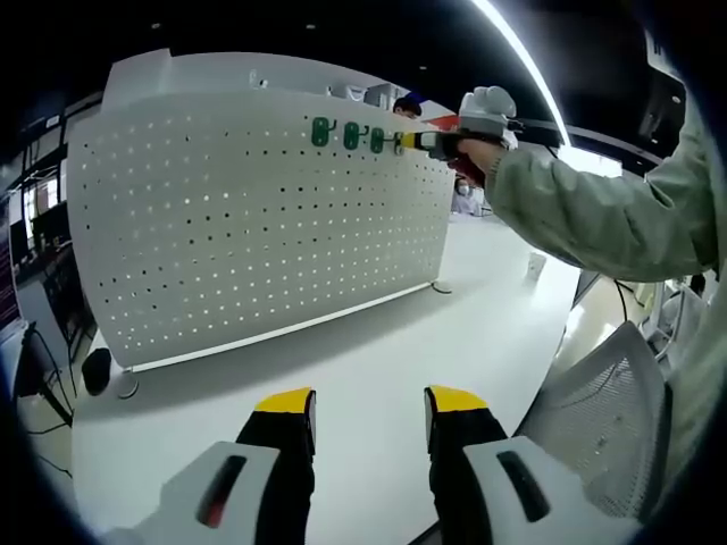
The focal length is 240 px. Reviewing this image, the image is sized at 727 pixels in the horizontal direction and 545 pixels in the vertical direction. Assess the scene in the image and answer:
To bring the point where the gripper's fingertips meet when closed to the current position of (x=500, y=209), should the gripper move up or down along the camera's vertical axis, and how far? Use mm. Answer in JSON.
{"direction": "up", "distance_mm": 131}

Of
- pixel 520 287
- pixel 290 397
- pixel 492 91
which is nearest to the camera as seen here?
pixel 290 397

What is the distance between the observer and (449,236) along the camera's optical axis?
1119 millimetres

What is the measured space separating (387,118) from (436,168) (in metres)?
0.166

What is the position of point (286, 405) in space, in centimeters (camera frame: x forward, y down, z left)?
(8.6, 5.3, 3.3)

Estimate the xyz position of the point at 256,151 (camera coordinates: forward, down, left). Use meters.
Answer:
(0.246, -0.157, 0.138)

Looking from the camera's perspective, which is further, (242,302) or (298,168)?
(242,302)

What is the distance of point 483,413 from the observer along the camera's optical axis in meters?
0.075

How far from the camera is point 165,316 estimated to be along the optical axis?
24.1cm

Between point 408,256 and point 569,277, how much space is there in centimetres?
85.8

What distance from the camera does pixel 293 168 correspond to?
28.6 cm

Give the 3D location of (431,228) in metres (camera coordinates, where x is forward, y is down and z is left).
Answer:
(0.516, -0.109, -0.142)

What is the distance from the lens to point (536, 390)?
281 mm

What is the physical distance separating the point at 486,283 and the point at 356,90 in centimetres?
266.6

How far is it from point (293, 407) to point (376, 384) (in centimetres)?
23.9

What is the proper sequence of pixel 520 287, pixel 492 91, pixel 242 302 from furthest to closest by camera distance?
pixel 520 287, pixel 242 302, pixel 492 91

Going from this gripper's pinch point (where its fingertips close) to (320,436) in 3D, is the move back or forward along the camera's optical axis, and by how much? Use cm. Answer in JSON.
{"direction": "forward", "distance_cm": 9.7}

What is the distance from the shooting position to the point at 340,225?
1.210 ft

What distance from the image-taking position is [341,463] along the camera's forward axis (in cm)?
19.3

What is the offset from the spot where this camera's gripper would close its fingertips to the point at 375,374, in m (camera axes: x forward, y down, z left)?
(0.195, 0.085, -0.014)

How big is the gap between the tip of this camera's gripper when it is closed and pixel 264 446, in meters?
0.072

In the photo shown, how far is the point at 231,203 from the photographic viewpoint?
0.835ft

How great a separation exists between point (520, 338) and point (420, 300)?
0.780 feet

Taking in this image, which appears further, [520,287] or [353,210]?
[520,287]

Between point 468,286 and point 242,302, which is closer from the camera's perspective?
point 242,302

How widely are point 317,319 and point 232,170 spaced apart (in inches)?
11.00

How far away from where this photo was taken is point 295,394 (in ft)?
0.312
